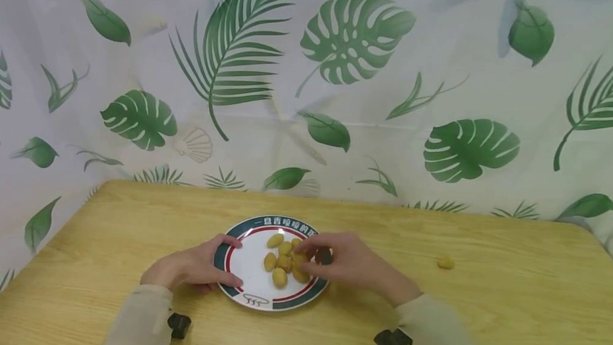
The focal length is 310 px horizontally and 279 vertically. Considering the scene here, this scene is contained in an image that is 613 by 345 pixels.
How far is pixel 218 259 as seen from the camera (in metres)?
0.511

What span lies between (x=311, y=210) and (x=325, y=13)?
389 millimetres

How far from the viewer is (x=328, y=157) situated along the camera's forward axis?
597 mm

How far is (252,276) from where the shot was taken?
50.2 cm

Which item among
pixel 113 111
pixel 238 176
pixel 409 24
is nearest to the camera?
pixel 409 24

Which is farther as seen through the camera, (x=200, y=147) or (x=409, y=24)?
(x=200, y=147)

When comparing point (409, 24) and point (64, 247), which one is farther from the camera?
point (64, 247)

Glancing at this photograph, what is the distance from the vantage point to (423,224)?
638mm

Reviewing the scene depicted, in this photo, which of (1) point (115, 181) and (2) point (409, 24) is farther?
(1) point (115, 181)

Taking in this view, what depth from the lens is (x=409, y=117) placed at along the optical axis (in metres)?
0.534

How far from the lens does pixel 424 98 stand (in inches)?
19.96

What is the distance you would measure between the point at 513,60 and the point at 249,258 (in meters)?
0.511

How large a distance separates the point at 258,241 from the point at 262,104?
0.874ft

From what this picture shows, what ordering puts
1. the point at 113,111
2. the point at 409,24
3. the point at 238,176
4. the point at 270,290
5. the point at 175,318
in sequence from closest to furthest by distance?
the point at 175,318 < the point at 409,24 < the point at 270,290 < the point at 113,111 < the point at 238,176

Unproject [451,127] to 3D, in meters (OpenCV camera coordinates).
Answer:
(0.235, -0.081, 0.541)

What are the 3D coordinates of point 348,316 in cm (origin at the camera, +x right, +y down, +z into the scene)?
(6.0, 23.3, 46.5)

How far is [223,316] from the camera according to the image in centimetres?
45.3

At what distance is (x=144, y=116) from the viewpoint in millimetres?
561

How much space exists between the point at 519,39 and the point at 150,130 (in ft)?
1.985

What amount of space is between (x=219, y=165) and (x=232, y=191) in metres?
0.077

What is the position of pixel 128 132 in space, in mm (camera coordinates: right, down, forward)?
(-358, -89, 594)

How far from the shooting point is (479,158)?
56.9 centimetres

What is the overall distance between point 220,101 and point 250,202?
0.816ft
